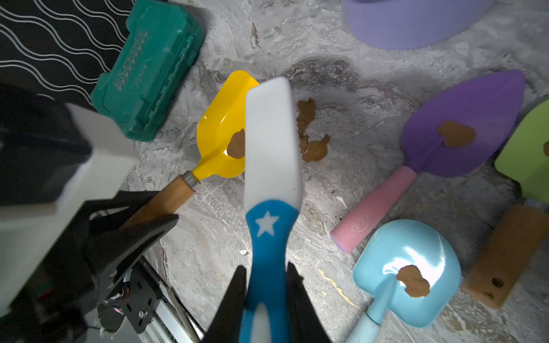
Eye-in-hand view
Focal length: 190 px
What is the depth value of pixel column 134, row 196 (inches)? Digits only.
6.4
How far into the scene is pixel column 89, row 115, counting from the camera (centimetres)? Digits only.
8.8
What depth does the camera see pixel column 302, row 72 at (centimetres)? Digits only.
27.6
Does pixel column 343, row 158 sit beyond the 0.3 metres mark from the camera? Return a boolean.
false
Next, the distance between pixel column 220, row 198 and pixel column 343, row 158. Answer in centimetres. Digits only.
18.6
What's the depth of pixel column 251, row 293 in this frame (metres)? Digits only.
0.075
